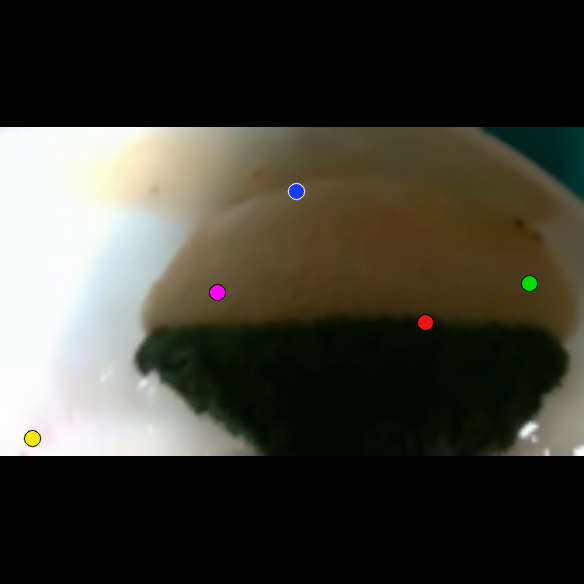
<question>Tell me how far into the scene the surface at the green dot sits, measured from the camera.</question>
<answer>2.8 inches</answer>
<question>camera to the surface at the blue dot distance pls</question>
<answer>3.1 inches</answer>
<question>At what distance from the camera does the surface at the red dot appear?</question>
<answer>2.6 inches</answer>
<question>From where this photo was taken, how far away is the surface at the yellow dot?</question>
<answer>4.4 inches</answer>
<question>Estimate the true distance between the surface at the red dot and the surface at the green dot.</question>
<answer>0.7 inches</answer>
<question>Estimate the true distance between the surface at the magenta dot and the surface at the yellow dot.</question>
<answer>2.3 inches</answer>
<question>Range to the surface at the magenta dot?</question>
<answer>3.0 inches</answer>
